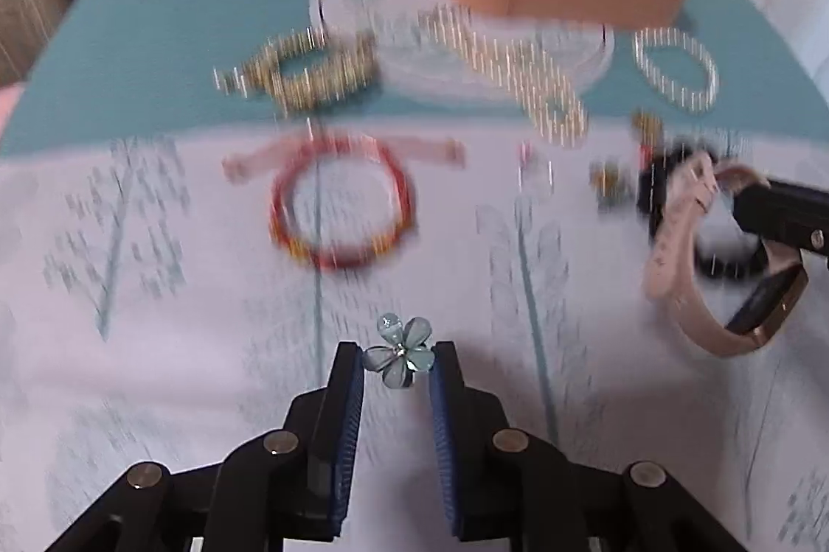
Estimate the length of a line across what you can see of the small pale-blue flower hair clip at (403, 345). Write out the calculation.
Real size: about 2.4 cm
Edges: (386, 386), (416, 317)
Apparent size = sqrt((416 - 386)^2 + (386 - 317)^2) = 75 px
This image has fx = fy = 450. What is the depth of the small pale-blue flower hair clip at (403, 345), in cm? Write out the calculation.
Depth = focal length * real size / apparent size = 450 * 2.4 / 75 = 14.4 cm
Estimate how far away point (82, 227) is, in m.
0.193
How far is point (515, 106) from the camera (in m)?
0.229
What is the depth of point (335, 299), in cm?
17.9
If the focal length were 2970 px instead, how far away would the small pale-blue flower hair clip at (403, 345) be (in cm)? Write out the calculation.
Depth = focal length * real size / apparent size = 2970 * 2.4 / 75 = 95.0 cm
